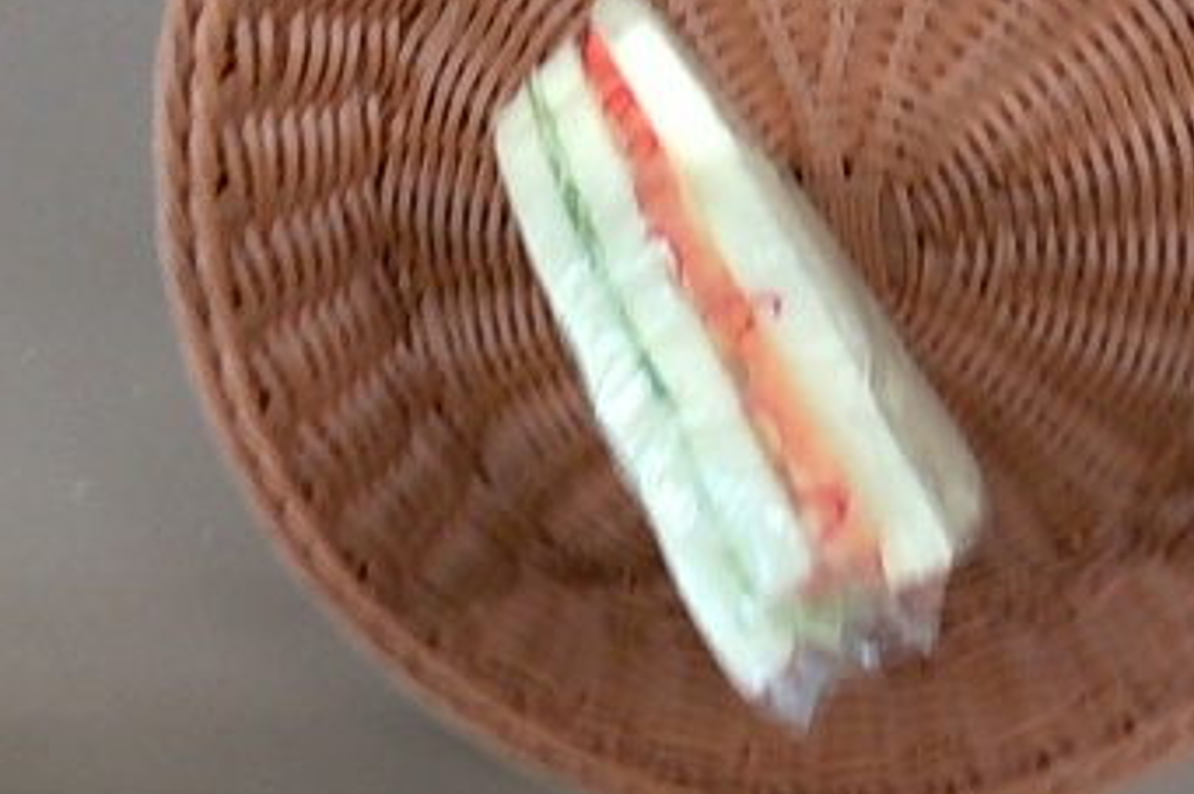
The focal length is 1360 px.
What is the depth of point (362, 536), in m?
0.331
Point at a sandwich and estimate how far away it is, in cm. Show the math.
Position in the image: (726, 397)
Edges: (600, 426), (847, 267)
Apparent size = √((847 - 600)² + (426 - 267)²) = 294 px
True size ≈ 5.7 cm
Depth = focal length · true size / apparent size = 1360 · 5.7 / 294 = 26.4 cm
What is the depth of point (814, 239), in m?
0.265
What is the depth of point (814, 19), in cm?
30.5
